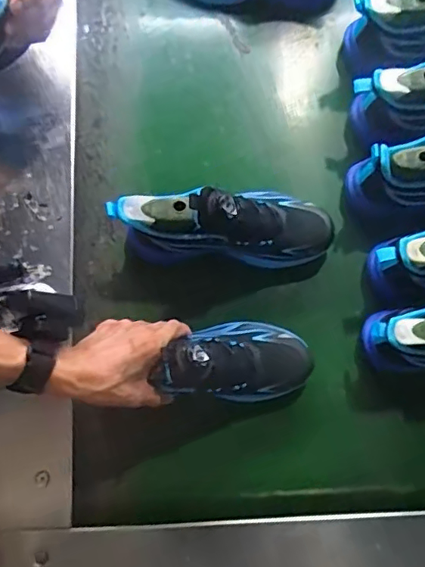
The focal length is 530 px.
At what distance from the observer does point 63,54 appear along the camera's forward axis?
870mm

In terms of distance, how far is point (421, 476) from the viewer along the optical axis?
0.647 m

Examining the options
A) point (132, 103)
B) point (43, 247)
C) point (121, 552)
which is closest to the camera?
point (121, 552)

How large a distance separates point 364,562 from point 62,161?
2.010ft

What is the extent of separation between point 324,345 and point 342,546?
23.6cm

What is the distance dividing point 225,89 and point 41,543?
628 millimetres

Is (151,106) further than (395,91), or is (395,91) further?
(151,106)

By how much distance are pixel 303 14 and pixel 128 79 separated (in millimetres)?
276

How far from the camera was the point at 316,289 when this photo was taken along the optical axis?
0.688m

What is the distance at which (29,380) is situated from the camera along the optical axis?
0.472 meters

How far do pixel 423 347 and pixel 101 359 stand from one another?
0.347 metres

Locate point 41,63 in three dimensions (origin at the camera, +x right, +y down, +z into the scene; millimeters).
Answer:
(-249, -320, 783)

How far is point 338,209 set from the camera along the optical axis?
28.13 inches

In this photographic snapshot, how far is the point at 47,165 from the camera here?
2.306 feet

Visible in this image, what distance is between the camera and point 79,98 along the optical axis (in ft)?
2.354

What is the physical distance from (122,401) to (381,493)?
35.8 cm

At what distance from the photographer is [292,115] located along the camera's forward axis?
2.410 ft

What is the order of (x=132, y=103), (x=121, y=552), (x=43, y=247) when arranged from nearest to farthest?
(x=121, y=552) → (x=43, y=247) → (x=132, y=103)

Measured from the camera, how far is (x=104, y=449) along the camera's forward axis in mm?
650

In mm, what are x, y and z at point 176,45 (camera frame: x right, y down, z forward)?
(-51, -341, 763)

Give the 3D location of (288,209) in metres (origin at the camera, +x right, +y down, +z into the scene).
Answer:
(0.095, -0.091, 0.648)

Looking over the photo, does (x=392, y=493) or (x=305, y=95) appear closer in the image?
(x=392, y=493)

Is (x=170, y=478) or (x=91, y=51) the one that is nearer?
(x=170, y=478)
